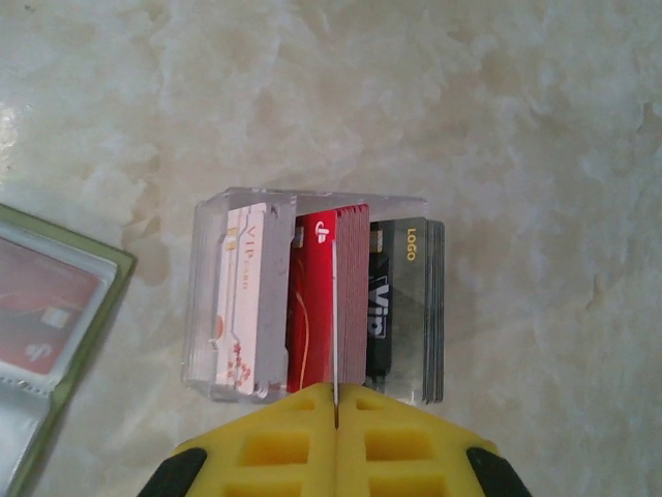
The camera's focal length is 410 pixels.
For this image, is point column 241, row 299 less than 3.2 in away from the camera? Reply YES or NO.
NO.

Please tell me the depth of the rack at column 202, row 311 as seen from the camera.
9.2 in.

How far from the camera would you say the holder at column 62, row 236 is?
8.6 in.

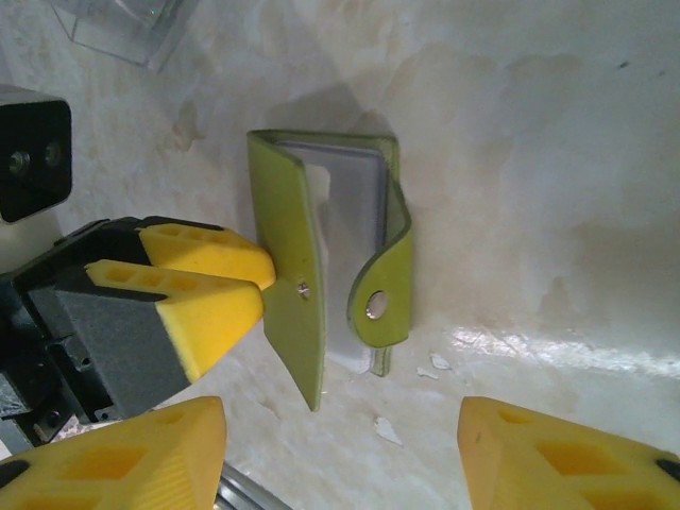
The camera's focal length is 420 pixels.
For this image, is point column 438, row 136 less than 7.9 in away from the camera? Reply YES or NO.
YES.

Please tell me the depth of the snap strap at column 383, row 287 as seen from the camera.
5.7 in.

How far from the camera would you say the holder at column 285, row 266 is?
7.0 in.

